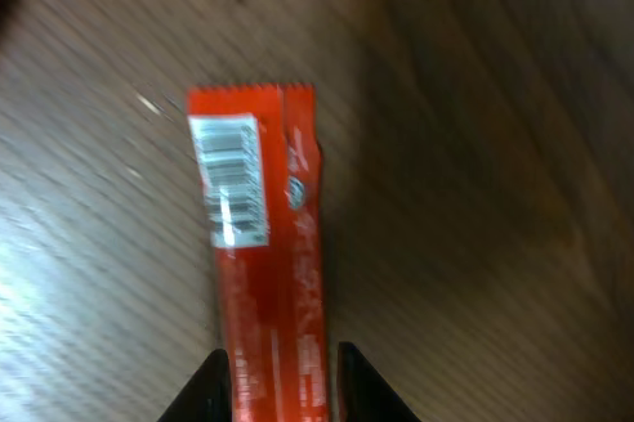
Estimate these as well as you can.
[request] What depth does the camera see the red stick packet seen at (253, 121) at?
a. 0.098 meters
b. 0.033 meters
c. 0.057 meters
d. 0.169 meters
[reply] a
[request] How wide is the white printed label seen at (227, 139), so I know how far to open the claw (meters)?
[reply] 0.014 meters
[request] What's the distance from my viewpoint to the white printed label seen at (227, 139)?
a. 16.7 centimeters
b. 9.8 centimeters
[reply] b
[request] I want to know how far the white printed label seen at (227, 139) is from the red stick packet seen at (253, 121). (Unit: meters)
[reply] 0.007 meters
